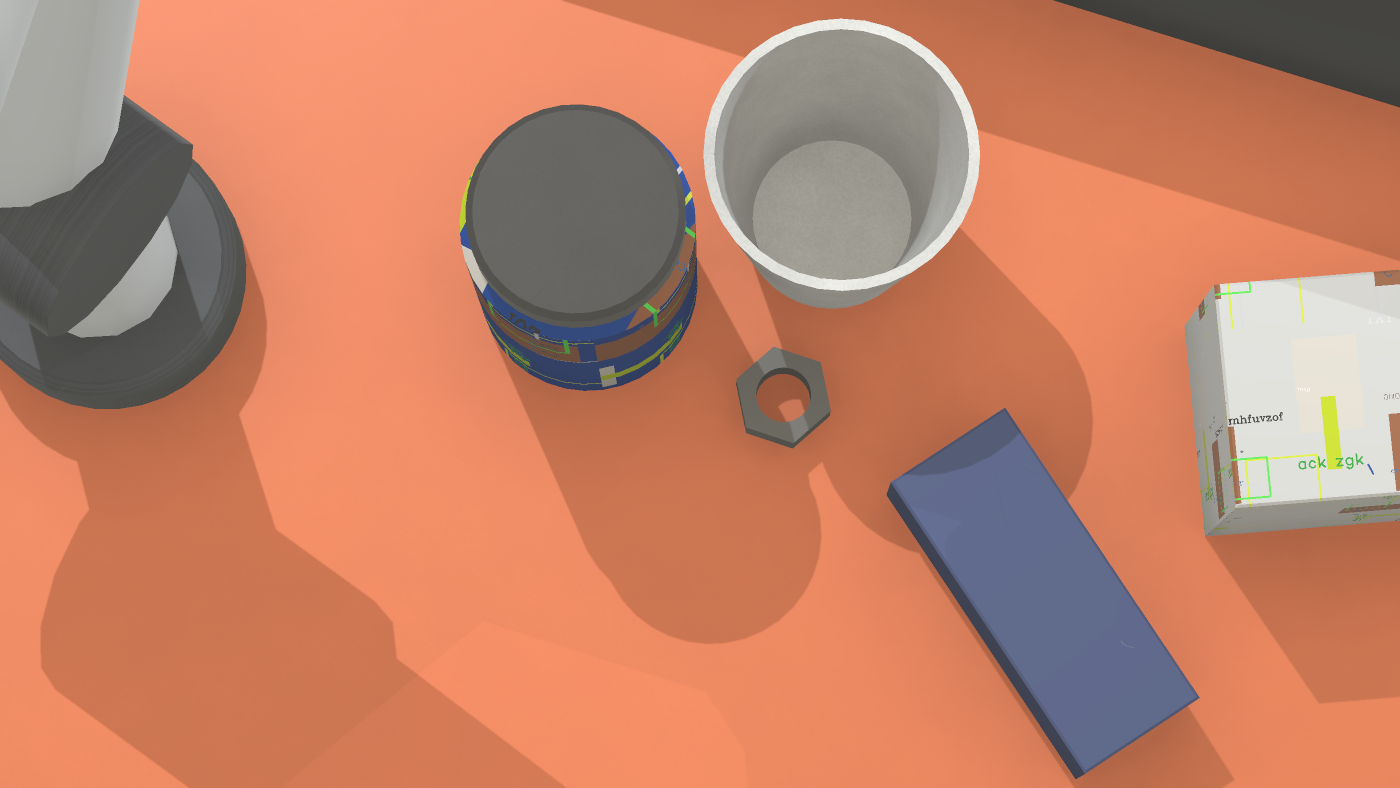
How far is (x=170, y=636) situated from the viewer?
4.268 feet

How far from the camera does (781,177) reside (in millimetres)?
1315

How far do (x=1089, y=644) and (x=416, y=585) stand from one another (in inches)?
7.94

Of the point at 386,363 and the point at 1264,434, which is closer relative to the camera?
the point at 1264,434

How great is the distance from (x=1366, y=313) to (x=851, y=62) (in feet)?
0.532

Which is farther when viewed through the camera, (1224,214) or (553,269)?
(1224,214)

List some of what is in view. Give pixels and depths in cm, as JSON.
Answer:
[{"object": "cup", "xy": [840, 159], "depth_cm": 131.5}, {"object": "nut", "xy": [796, 369], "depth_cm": 129.7}]

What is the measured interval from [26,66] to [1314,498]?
1.301 feet

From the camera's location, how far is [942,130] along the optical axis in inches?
48.88

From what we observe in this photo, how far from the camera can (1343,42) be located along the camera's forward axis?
1267mm

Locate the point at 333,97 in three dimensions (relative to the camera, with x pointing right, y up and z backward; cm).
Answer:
(-11.1, 9.0, -132.3)

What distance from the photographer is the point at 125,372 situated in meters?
1.276

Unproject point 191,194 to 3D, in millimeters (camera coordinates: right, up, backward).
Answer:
(-150, 59, -1283)

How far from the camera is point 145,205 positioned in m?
1.134

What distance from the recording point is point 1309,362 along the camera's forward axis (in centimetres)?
123.0

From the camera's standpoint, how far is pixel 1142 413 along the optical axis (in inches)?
51.52

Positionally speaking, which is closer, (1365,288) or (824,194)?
(1365,288)

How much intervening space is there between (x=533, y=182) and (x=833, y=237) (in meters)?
0.151
